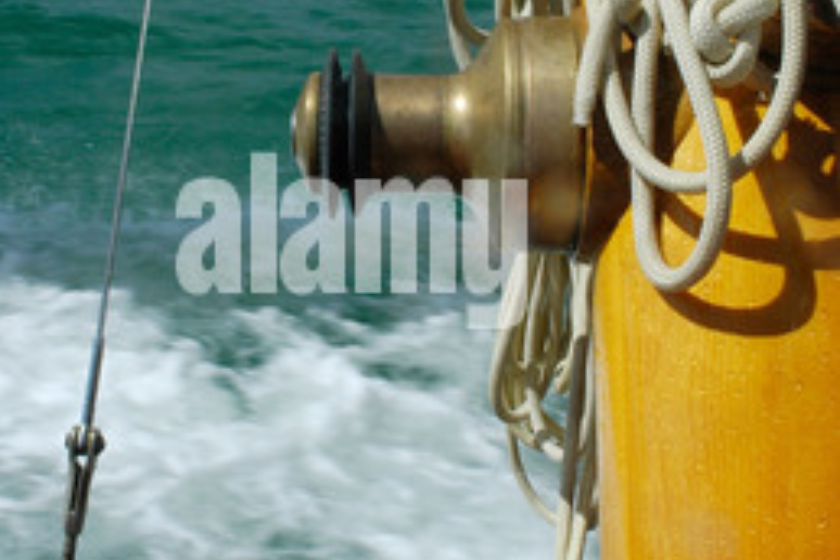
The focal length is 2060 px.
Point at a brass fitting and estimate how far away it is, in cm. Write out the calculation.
Location: (460, 125)
Endpoints: (294, 125), (584, 135)
Apparent size = sqrt((584 - 294)^2 + (135 - 125)^2) = 290 px
Actual size: about 23.8 cm
Depth = focal length * actual size / apparent size = 2060 * 23.8 / 290 = 169.1 cm
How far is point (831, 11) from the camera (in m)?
1.61
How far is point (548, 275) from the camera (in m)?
1.97
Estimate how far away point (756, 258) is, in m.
1.60
